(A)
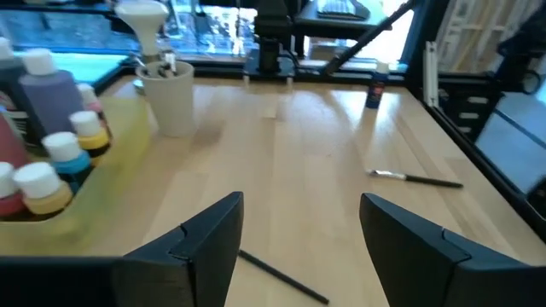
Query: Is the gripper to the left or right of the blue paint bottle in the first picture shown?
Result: right
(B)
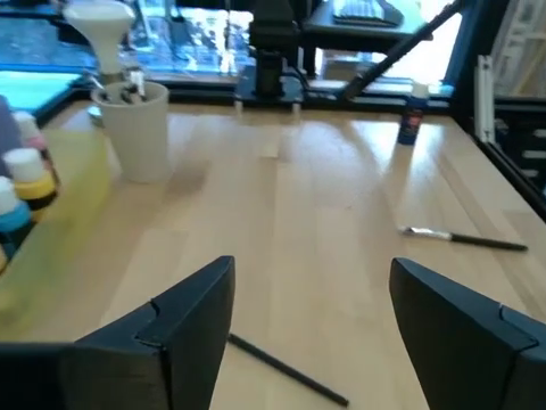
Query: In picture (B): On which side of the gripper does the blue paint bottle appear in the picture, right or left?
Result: left
